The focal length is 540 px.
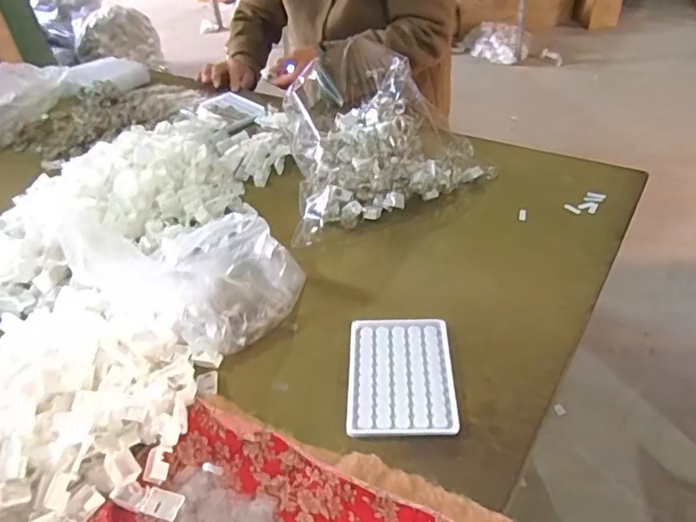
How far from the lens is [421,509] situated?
396mm

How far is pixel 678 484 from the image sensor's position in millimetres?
1123

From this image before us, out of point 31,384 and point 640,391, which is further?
point 640,391

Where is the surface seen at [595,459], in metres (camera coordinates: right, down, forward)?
(0.539, 0.431, 1.159)

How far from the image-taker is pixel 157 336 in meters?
0.536

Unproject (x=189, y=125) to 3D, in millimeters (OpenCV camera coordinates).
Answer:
(-264, -225, 913)

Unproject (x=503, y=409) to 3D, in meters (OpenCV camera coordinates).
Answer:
(0.137, 0.131, 0.472)

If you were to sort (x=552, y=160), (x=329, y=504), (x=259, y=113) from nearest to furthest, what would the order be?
(x=329, y=504)
(x=552, y=160)
(x=259, y=113)

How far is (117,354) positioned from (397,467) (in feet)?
0.871

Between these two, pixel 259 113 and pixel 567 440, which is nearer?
pixel 259 113

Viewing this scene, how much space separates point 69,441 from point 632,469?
1113 mm

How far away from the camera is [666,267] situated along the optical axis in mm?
1543

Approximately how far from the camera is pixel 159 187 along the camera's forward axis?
2.437 feet

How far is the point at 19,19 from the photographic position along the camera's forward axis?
7.760 feet

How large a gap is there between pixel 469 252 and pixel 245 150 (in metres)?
0.392

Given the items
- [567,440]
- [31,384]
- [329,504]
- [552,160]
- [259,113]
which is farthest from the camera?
[567,440]

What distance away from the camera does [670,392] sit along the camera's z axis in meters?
1.298

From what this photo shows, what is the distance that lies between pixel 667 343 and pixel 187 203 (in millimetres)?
1276

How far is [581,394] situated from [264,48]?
3.744 feet

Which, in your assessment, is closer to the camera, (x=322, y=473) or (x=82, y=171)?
(x=322, y=473)

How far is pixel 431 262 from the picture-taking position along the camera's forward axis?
63.3 centimetres

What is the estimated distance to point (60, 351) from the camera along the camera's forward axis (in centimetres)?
48.0

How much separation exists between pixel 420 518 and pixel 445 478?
40mm
